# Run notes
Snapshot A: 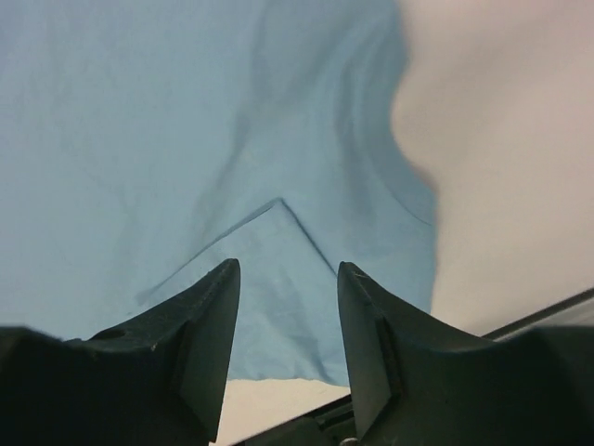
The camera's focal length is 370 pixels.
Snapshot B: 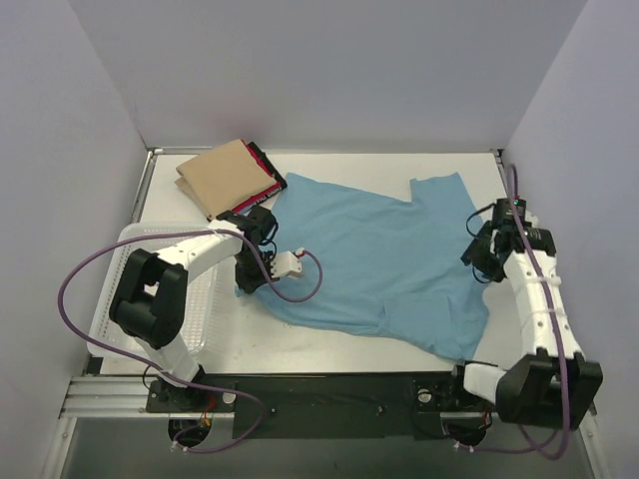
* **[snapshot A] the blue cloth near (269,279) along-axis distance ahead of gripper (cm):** 8
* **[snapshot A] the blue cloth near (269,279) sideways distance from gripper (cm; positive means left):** +2
